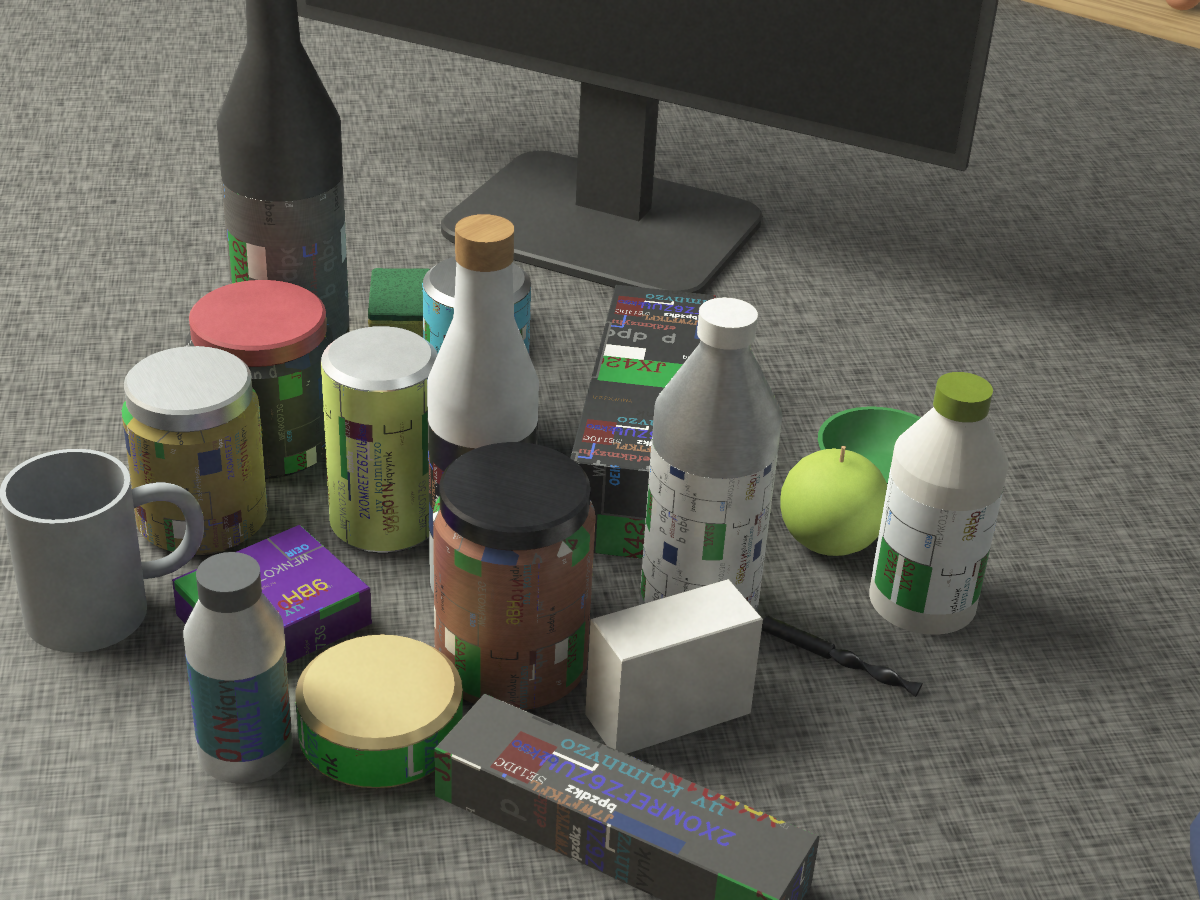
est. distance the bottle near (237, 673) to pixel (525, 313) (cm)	32.3
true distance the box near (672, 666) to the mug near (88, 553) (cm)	31.3
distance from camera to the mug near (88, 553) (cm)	92.2
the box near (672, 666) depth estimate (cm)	89.0
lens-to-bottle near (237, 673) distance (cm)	84.1
